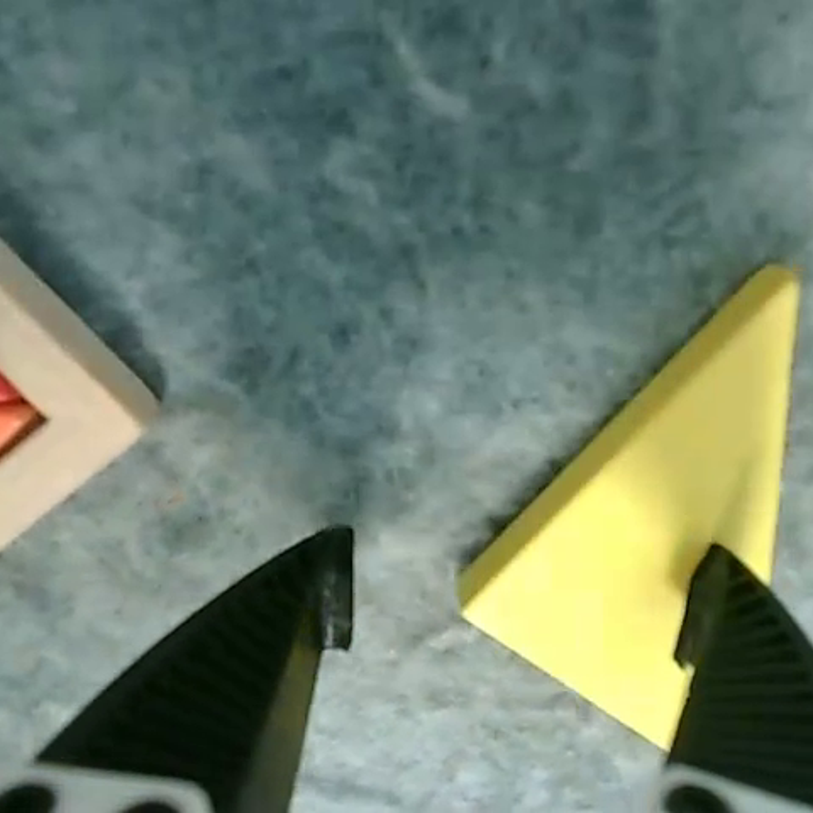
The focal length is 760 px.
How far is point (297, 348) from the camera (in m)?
0.112
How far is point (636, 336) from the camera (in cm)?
11.2
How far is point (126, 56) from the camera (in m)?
0.097
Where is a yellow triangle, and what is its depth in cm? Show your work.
Pixel: (580, 585)
Endpoints: (555, 676), (797, 308)
Apparent size = sqrt((797 - 555)**2 + (676 - 308)**2) = 440 px
Real size ~ 6.8 cm
Distance from the camera = focal length * real size / apparent size = 760 * 6.8 / 440 = 11.7 cm
